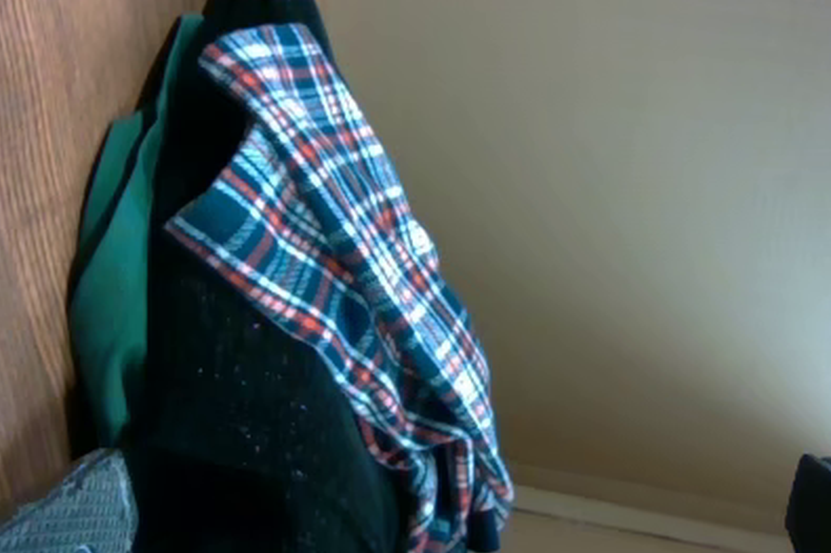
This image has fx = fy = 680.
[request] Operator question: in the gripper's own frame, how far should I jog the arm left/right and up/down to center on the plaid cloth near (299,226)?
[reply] left: 8.5 cm, down: 5.8 cm
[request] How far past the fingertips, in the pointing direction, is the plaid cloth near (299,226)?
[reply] 22.2 cm
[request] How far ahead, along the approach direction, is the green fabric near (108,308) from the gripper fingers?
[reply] 16.1 cm
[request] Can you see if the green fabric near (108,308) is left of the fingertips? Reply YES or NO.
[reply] YES
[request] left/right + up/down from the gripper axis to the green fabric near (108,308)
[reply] left: 14.8 cm, down: 6.7 cm
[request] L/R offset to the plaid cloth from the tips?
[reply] left: 8.5 cm
